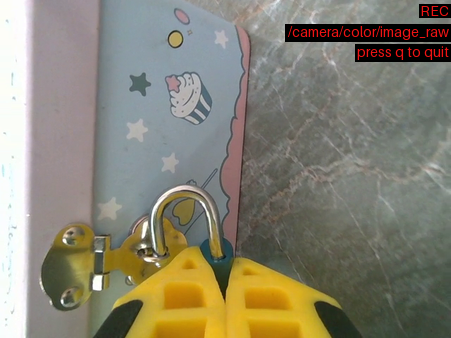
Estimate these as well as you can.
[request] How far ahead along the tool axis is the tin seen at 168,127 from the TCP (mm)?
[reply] 16
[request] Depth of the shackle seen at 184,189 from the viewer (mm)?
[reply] 84
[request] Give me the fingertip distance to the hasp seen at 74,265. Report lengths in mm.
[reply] 47
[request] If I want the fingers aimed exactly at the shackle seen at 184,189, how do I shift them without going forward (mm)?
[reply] 14 to the left, 29 up
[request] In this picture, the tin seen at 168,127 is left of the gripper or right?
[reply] left
